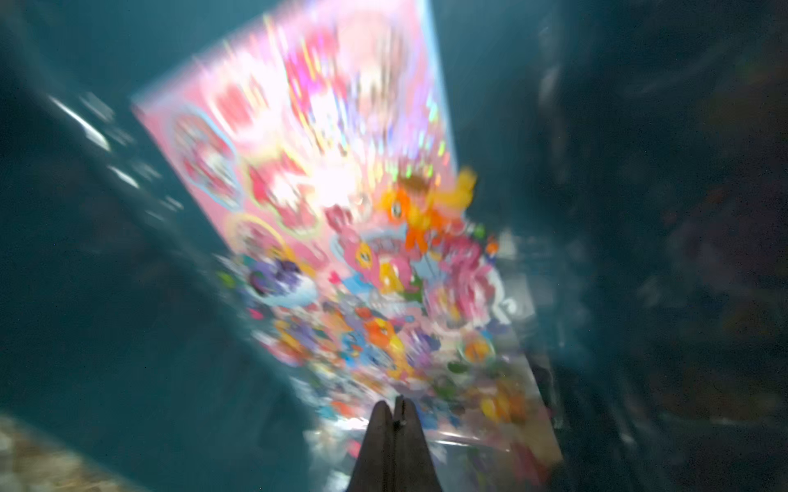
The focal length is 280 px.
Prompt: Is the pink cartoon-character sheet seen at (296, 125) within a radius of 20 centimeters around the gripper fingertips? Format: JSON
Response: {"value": true}

